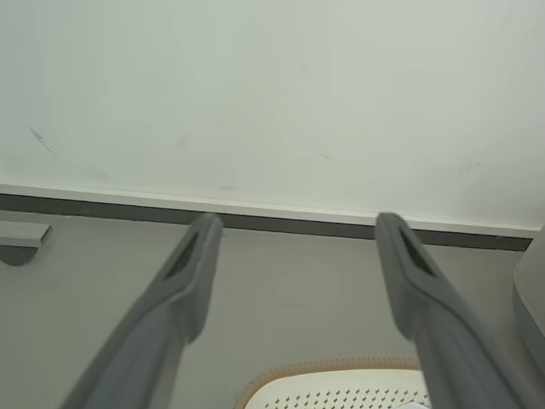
depth offset the spot at x=220, y=1 relative to the spot at x=346, y=363 (millimetres): 140
range the spot at x=36, y=120 to the spot at x=346, y=363 (millimetres): 668
the spot at x=36, y=120/the spot at x=487, y=253 farther from lens: spot at x=487, y=253
depth reading for the spot at x=524, y=357 (millimetres): 631
range to the spot at x=32, y=54 (millimetres): 636
range to the spot at x=113, y=122 (millimetres): 708
